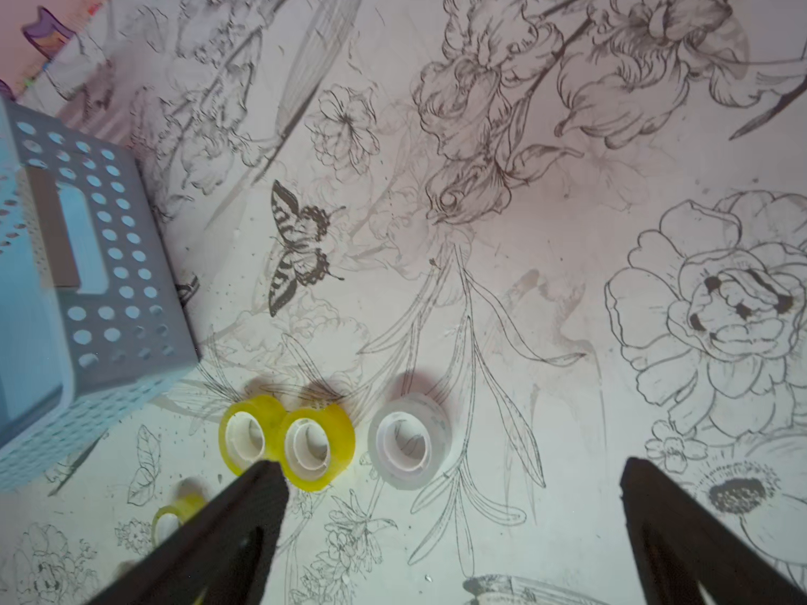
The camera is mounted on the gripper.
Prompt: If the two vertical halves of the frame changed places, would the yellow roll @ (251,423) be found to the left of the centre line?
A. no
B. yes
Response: A

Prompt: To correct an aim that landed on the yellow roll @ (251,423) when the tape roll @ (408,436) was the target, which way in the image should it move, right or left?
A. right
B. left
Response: A

